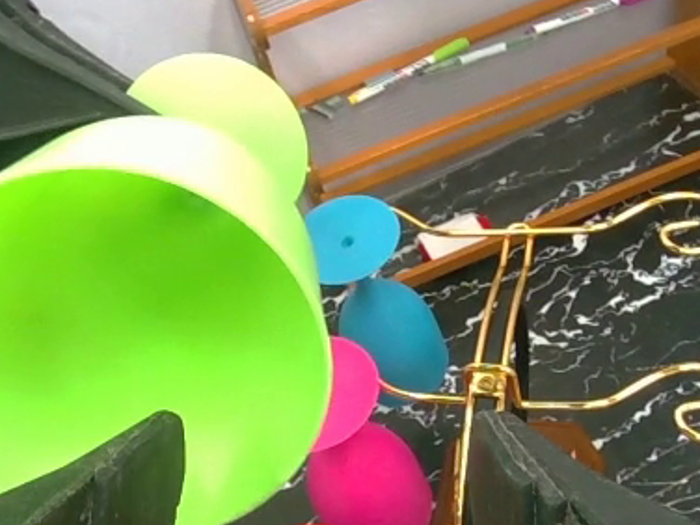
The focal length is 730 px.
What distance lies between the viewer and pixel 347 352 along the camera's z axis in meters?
0.419

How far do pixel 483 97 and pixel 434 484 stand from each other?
41.1 centimetres

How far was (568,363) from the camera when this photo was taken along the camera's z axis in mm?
681

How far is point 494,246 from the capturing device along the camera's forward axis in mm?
772

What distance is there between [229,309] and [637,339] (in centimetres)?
59.2

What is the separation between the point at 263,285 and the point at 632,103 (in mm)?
823

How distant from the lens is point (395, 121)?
0.786 metres

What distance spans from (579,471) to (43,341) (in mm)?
119

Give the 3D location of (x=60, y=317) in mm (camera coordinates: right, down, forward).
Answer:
(-65, 13, 166)

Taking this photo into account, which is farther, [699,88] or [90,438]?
[699,88]

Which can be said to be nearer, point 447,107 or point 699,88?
point 447,107

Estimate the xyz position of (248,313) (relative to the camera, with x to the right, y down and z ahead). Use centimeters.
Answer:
(-2.3, 1.2, 16.9)

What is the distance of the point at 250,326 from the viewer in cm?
16.8

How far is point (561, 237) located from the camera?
2.564 feet

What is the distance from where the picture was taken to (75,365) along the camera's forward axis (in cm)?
16.8

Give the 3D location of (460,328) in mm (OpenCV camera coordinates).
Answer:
(112, 68, 739)

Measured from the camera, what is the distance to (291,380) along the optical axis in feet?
0.515

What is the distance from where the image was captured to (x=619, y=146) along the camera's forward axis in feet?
2.769

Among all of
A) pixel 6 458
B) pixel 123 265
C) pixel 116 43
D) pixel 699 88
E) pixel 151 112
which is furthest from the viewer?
pixel 699 88

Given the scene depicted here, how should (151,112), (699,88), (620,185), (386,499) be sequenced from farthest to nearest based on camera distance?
1. (699,88)
2. (620,185)
3. (386,499)
4. (151,112)

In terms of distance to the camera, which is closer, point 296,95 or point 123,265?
point 123,265

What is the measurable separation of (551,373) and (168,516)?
591mm

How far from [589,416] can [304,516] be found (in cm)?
27.3
